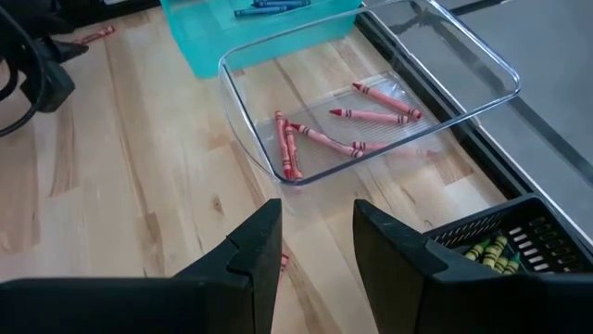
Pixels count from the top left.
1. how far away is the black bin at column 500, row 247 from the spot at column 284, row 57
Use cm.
about 33.6 centimeters
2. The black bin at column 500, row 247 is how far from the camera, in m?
about 0.276 meters
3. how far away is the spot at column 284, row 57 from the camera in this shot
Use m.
about 0.418 meters
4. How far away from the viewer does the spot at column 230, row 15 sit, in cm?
about 46.4 centimeters
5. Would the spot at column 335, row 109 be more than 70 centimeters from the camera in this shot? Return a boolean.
false
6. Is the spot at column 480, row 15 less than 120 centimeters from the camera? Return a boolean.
false
